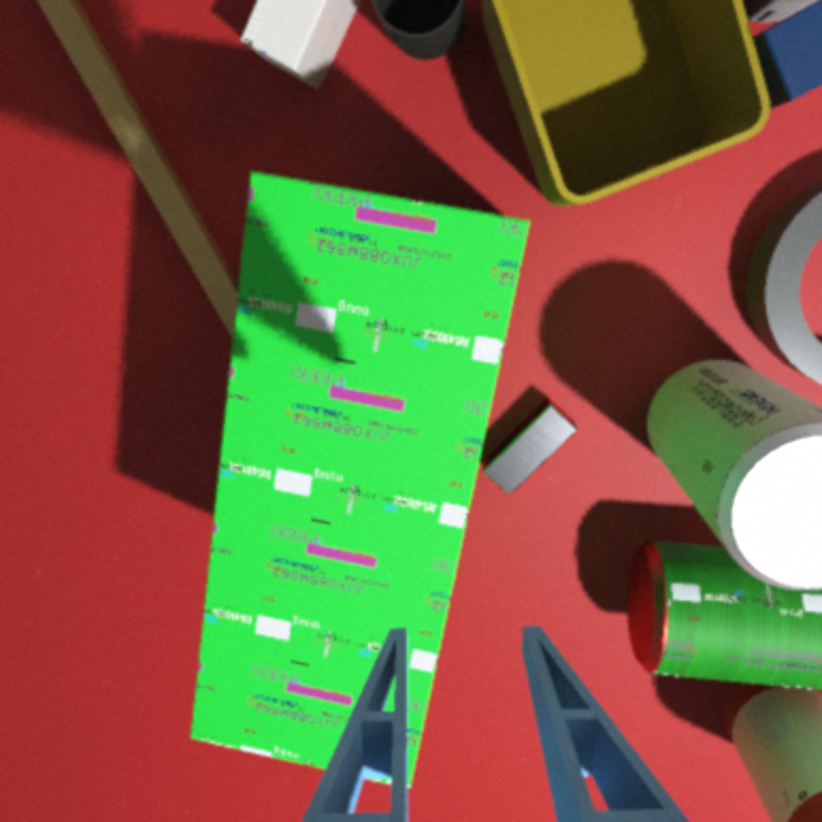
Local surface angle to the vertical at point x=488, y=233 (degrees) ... 90°
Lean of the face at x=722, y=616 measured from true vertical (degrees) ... 63°
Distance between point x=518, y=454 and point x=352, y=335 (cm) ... 17.0 centimeters
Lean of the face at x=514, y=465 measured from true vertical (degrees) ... 90°
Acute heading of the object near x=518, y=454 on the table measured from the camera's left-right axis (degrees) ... 48°
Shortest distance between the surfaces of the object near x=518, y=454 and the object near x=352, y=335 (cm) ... 1.2 centimeters
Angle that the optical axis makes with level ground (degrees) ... 73°
